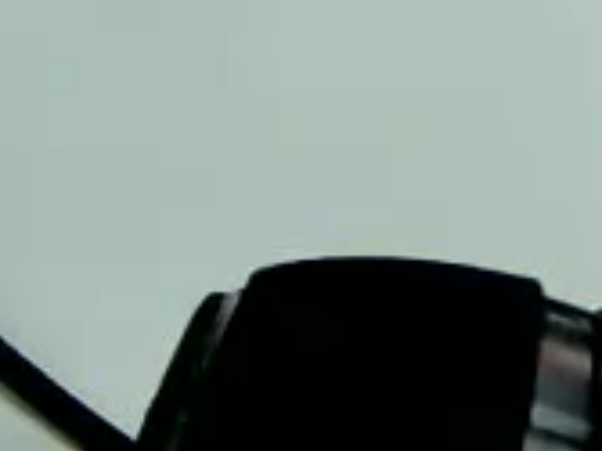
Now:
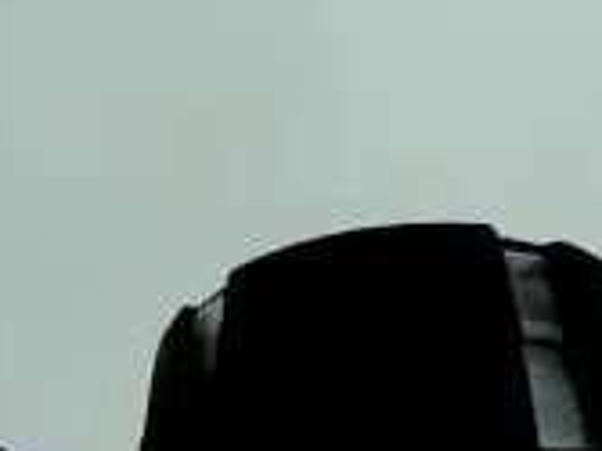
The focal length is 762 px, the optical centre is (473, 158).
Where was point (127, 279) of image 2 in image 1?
[224, 229]
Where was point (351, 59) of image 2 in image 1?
[505, 17]
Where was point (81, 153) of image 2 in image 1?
[205, 94]
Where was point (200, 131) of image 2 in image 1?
[330, 82]
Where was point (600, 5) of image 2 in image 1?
out of view
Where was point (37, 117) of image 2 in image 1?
[170, 53]
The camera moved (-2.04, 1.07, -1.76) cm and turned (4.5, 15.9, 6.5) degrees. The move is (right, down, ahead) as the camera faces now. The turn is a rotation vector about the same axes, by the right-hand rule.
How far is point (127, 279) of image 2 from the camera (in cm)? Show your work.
In image 1: (224, 229)
Lens distortion: too large to triangulate
Depth by eye ≈ 17.6 cm
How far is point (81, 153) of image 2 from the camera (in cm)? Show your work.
In image 1: (205, 94)
Lens distortion: too large to triangulate
Depth by eye ≈ 20.2 cm
